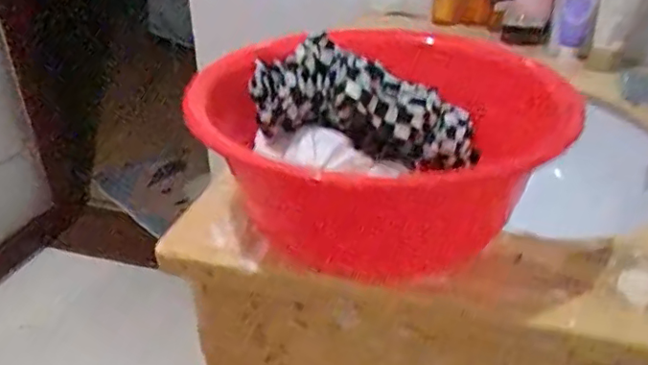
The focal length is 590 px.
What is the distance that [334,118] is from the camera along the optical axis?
1.747 ft

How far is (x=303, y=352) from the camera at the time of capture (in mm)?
547

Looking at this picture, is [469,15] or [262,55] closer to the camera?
[262,55]

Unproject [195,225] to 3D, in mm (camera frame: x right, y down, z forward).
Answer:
(-116, 38, 526)

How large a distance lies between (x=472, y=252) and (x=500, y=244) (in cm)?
9.2

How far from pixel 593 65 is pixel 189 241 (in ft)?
2.130

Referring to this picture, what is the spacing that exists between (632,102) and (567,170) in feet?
0.400

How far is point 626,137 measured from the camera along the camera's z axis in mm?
704

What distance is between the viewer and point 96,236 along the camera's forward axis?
1.676 feet

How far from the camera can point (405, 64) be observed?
26.90 inches

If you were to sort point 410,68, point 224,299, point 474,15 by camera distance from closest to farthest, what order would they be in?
point 224,299, point 410,68, point 474,15

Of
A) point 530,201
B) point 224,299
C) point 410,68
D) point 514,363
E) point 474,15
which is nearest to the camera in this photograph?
point 514,363

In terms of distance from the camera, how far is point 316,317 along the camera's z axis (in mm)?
514

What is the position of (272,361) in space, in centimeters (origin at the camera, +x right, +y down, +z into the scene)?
(-4.9, 17.2, 56.5)

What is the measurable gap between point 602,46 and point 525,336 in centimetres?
52.9

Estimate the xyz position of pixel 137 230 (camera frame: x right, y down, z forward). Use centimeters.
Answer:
(-15.6, 4.0, 49.2)

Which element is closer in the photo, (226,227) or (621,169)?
(226,227)

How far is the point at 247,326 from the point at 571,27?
0.646m

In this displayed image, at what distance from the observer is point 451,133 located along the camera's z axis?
554mm

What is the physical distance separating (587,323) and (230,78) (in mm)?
361

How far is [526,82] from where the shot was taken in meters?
0.619

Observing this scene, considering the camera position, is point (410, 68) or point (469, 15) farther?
point (469, 15)

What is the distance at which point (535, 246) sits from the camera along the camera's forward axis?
49.1 cm
